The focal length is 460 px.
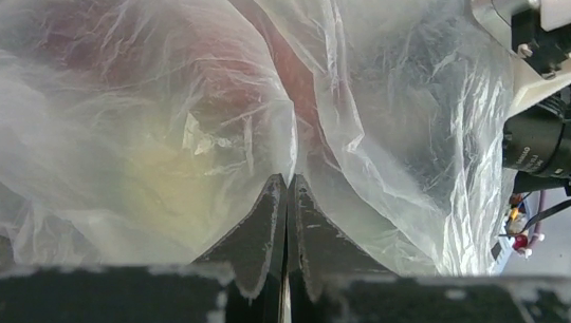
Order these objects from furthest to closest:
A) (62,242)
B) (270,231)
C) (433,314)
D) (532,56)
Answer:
(62,242) → (532,56) → (270,231) → (433,314)

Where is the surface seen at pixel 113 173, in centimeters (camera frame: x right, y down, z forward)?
(-7.2, 0.5, 19.6)

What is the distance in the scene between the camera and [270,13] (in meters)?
0.19

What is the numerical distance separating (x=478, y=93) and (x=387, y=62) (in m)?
0.04

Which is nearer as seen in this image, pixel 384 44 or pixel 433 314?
pixel 433 314

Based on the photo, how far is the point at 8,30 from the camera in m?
0.20

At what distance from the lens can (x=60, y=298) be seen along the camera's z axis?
0.03 m

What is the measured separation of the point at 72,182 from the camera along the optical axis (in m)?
0.19

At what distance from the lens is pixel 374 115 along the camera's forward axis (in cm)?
19.2

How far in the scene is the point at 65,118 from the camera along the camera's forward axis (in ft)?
0.64

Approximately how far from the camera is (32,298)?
1.31 inches

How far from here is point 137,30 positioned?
0.20m

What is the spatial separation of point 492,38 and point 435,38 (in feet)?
0.08

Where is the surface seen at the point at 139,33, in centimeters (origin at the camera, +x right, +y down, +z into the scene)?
(-6.5, -5.7, 20.1)

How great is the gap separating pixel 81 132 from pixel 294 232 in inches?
5.28

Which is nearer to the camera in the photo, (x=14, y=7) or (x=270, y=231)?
(x=270, y=231)

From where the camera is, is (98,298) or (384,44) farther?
(384,44)

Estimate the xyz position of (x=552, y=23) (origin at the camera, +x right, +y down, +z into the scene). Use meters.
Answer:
(0.099, -0.051, 0.164)

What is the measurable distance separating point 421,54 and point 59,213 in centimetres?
16.5

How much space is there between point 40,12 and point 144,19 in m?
0.05

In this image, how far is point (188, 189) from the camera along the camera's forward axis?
0.19 meters

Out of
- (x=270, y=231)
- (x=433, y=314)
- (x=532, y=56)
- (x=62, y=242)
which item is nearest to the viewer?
(x=433, y=314)

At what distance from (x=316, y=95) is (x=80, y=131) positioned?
0.332 ft
